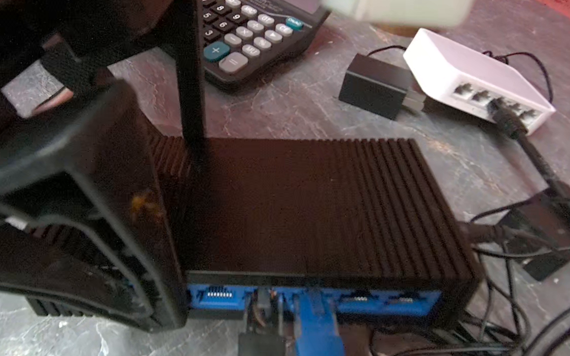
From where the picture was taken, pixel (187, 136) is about 142 mm away.
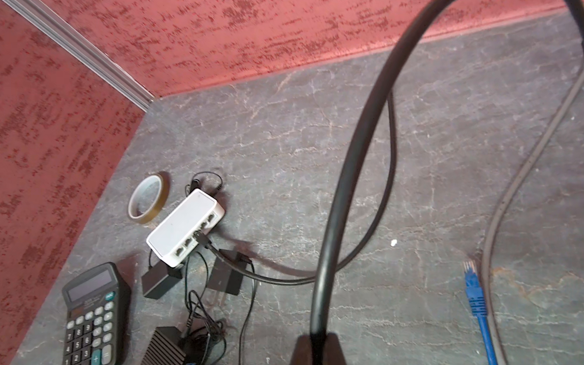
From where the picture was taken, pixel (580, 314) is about 197 mm away.
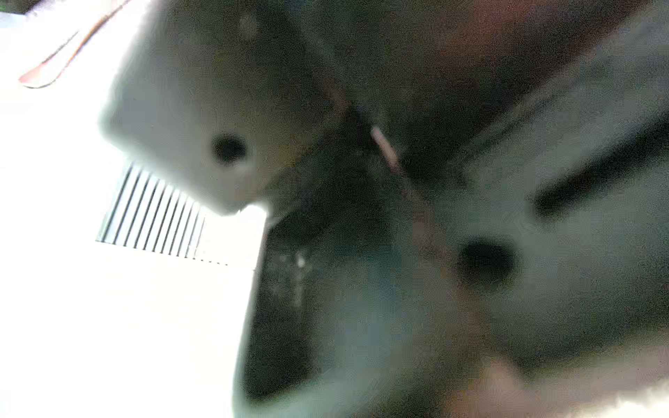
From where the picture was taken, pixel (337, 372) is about 37 mm away.
